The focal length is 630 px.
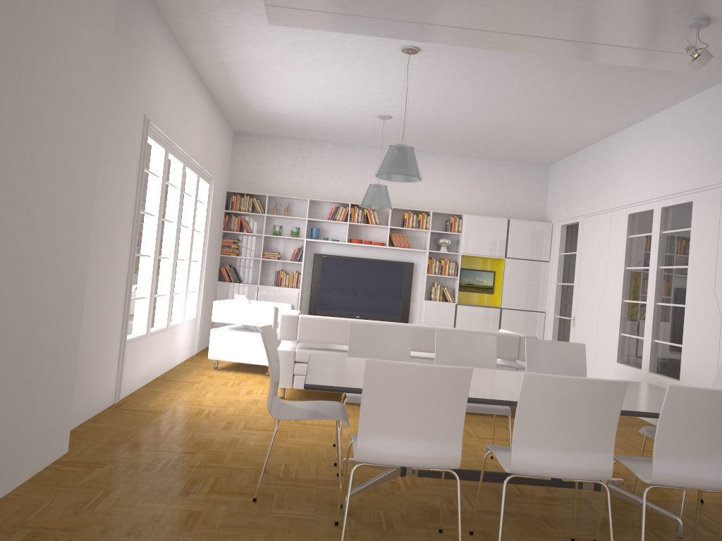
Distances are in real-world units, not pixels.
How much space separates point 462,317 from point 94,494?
751 centimetres

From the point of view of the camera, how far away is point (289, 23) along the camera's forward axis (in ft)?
17.0

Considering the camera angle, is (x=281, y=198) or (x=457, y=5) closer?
(x=457, y=5)

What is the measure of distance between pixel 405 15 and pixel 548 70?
2039 mm

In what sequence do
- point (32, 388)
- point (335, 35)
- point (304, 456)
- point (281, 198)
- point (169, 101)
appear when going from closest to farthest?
point (32, 388), point (304, 456), point (335, 35), point (169, 101), point (281, 198)

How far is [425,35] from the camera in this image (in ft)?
17.0

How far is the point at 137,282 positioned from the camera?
5904 mm

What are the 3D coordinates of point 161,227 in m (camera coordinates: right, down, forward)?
(-2.04, -0.30, 6.38)

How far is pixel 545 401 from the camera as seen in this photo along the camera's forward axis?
2.77 m

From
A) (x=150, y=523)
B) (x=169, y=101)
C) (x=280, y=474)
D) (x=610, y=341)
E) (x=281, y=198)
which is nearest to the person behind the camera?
(x=150, y=523)

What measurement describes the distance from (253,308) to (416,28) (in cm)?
391

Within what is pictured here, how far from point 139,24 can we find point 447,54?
2.80 m

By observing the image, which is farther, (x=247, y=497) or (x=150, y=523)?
(x=247, y=497)

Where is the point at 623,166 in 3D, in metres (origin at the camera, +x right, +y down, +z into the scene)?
(3.35, -1.16, 7.98)

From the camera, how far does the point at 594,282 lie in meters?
8.53

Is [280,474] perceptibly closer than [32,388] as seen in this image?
No

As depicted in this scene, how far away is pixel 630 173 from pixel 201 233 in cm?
567

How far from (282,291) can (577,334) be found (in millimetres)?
4509

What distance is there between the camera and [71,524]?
9.58 feet

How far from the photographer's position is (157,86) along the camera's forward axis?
5.77 metres

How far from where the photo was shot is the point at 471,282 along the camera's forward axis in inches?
412

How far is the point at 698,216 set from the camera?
6.26 meters

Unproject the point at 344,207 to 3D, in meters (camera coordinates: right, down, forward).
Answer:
(-0.28, -0.83, 10.39)
